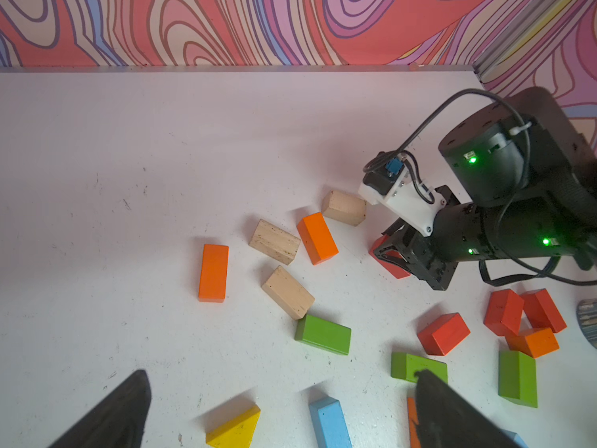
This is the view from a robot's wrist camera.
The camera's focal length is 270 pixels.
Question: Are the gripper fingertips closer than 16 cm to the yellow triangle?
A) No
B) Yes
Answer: A)

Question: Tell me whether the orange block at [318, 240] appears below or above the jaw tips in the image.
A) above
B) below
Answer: A)

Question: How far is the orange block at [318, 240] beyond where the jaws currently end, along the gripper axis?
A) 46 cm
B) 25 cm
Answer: B)

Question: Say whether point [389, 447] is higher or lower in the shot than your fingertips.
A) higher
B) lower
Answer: B)

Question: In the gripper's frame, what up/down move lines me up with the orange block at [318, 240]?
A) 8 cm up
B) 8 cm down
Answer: B)

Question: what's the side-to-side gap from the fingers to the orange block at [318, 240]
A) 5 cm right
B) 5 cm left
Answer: A)

